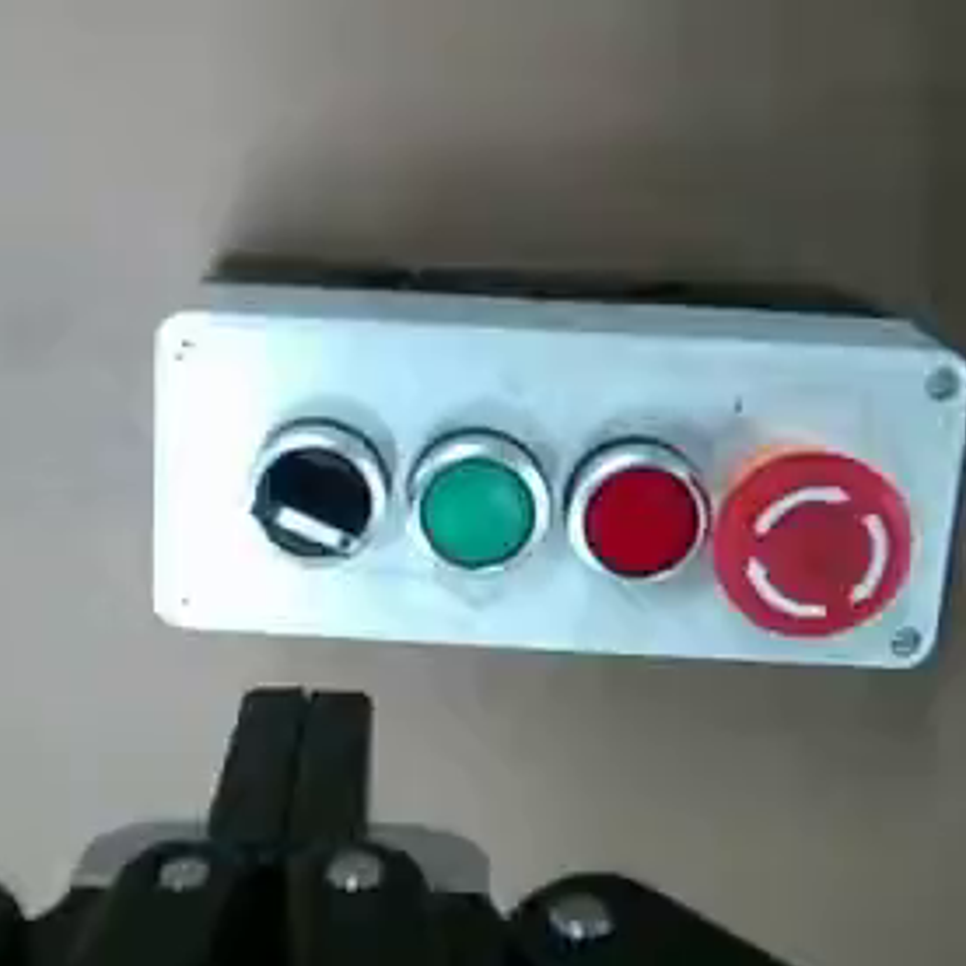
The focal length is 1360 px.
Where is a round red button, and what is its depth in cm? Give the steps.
Location: (810, 533)
Endpoints: (715, 544), (908, 544)
Size in the image = 908 - 715 = 193 px
Real size: about 3.8 cm
Distance from the camera = focal length * real size / size in the image = 1360 * 3.8 / 193 = 26.8 cm
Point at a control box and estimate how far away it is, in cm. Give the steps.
Location: (694, 481)
Endpoints: (156, 451), (957, 496)
Size in the image = sqrt((957 - 156)^2 + (496 - 451)^2) = 802 px
Real size: about 16.8 cm
Distance from the camera = focal length * real size / size in the image = 1360 * 16.8 / 802 = 28.5 cm
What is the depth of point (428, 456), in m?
0.278
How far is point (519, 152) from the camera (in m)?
0.338
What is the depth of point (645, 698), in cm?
36.9
